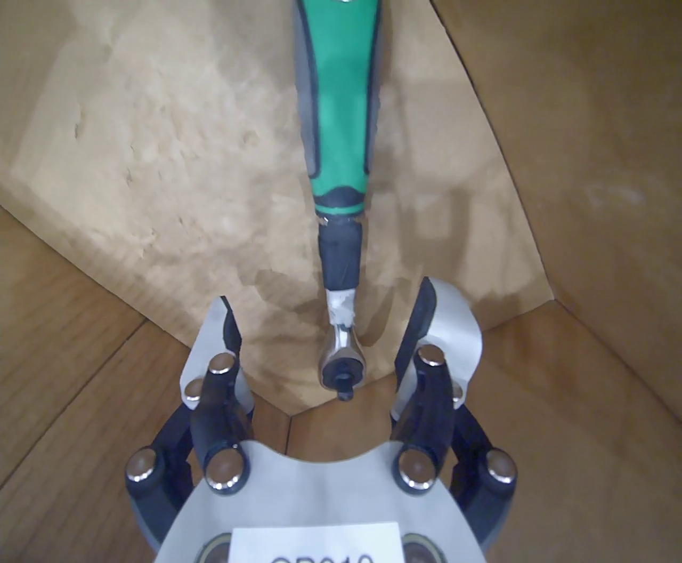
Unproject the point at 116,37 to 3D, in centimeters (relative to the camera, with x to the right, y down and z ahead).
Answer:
(-8.4, -9.7, 8.9)

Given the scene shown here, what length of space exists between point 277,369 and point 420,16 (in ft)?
0.679

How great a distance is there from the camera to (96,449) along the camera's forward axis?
124 millimetres

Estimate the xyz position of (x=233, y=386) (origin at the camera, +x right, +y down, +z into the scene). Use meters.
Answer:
(-0.030, 0.033, 0.082)

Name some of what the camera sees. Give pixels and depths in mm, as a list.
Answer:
- green-handled ratchet (341, 106): 78 mm

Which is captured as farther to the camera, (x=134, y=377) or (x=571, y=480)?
(x=134, y=377)

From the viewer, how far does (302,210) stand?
0.416 ft

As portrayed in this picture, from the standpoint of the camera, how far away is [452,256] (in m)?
0.135

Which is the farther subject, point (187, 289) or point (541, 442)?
point (187, 289)

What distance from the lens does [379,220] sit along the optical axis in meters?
0.127

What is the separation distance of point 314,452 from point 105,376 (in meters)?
0.142

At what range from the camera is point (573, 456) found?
0.298ft

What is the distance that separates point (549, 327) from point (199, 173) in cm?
19.2

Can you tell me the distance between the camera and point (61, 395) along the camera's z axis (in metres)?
0.124

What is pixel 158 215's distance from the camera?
131 millimetres

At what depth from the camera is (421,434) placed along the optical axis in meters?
0.064

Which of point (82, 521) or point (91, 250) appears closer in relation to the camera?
point (82, 521)

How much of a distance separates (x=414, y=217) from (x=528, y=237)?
0.198ft
